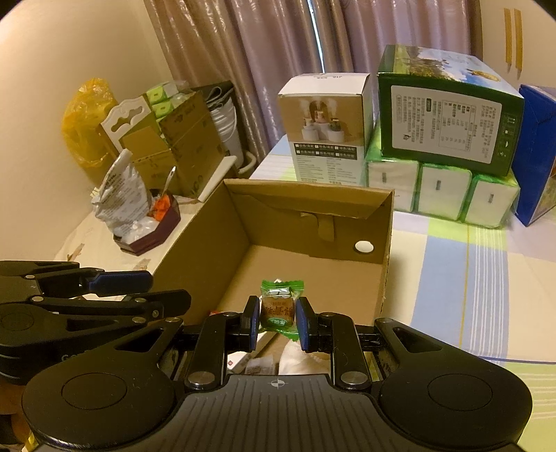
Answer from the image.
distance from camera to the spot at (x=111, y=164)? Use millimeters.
about 1146mm
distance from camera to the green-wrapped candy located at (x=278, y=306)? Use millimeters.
about 142mm
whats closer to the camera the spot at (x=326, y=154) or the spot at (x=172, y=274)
the spot at (x=172, y=274)
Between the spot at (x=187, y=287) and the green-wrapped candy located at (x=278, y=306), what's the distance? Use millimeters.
about 186mm
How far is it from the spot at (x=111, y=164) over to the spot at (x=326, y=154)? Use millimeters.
about 1236mm
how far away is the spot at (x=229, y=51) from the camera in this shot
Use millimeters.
about 1159mm
